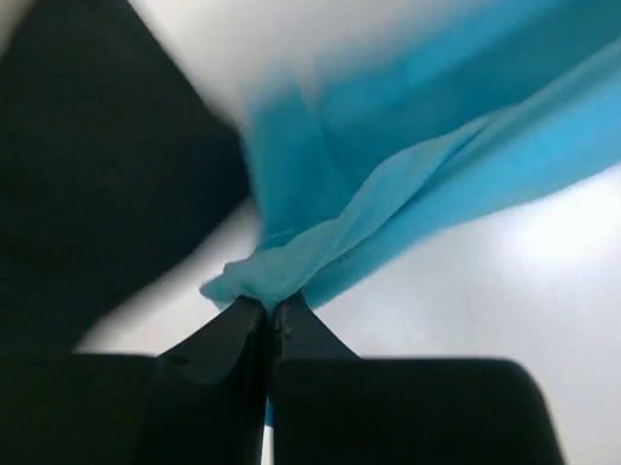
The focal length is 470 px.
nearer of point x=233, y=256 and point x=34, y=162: point x=34, y=162
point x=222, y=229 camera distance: 13 inches
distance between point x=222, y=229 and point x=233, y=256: 1 inch
